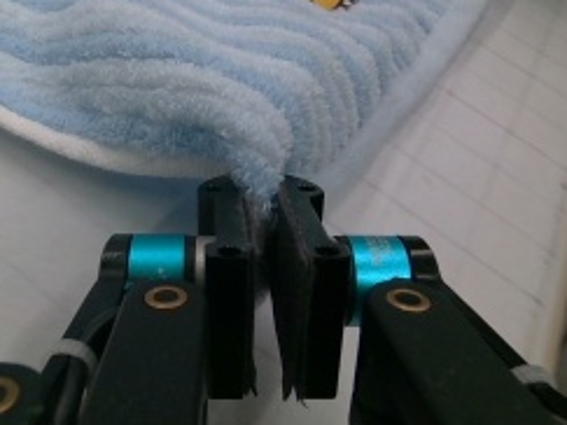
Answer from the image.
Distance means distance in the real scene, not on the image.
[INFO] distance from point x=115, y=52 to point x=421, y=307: 3.6in
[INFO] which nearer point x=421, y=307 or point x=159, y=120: point x=421, y=307
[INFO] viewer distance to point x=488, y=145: 7.2in
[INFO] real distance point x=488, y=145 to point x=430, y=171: 1.2in
